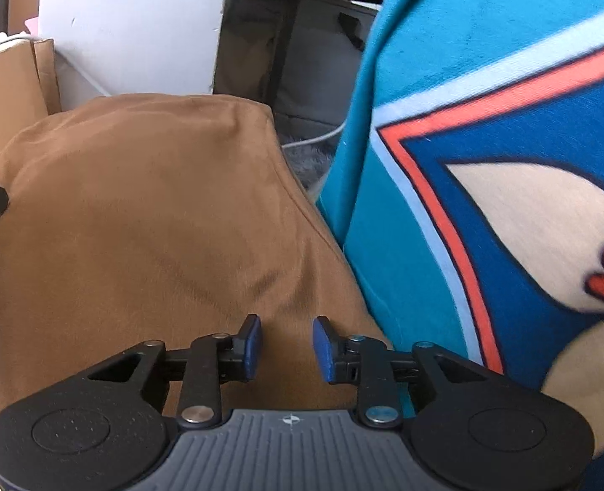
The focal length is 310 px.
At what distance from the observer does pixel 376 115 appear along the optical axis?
12.5cm

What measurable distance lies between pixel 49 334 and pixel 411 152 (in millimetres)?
200

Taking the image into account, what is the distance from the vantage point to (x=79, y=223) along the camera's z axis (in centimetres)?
16.5

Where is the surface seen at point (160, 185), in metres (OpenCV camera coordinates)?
(-0.101, -0.043, 0.208)

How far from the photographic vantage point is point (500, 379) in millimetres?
67

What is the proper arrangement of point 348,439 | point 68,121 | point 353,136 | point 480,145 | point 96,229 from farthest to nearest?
point 68,121 > point 96,229 > point 353,136 > point 480,145 > point 348,439

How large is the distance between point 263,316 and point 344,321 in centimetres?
4.5

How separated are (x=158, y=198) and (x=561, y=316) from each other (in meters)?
0.225

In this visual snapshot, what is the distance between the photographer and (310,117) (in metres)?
0.564

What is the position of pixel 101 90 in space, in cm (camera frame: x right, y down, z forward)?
(-25.1, -19.7, 30.4)

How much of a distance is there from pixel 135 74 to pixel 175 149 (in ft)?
0.599

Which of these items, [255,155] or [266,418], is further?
[255,155]

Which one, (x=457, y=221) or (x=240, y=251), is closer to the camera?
(x=457, y=221)

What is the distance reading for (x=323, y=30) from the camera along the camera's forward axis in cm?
47.9

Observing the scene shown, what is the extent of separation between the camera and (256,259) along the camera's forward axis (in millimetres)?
195

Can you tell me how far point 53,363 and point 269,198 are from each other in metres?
0.181

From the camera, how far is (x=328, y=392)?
0.489 ft

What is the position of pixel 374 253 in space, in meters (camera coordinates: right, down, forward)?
(0.037, 0.004, 0.161)

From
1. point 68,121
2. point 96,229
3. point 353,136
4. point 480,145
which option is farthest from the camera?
point 68,121

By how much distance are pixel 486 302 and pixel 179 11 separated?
406 mm

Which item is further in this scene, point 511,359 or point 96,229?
point 96,229

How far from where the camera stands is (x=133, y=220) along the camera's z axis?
0.601 feet

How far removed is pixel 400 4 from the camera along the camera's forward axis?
8.9cm
